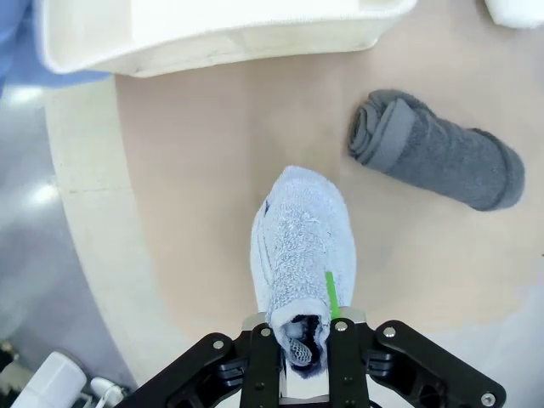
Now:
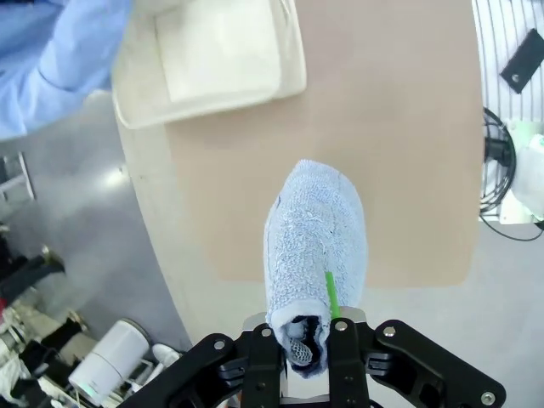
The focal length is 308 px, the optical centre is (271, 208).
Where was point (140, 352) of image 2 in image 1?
[78, 386]
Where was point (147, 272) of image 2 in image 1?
[79, 300]
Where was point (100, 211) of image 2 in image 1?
[26, 228]
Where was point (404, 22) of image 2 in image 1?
out of view
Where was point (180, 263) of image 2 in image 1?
[117, 291]
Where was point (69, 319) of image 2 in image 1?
[0, 347]
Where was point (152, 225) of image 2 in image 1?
[84, 247]
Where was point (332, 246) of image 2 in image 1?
moved
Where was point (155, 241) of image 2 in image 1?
[87, 266]
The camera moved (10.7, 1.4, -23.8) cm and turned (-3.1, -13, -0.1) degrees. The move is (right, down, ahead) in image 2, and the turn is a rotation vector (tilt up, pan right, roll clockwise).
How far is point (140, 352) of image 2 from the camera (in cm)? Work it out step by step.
In image 1: (78, 386)
Lens distortion: too large to triangulate
Depth by eye ≈ 251.6 cm
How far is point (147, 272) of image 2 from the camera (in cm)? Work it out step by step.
In image 1: (79, 300)
Lens distortion: too large to triangulate
Depth by eye ≈ 220.3 cm
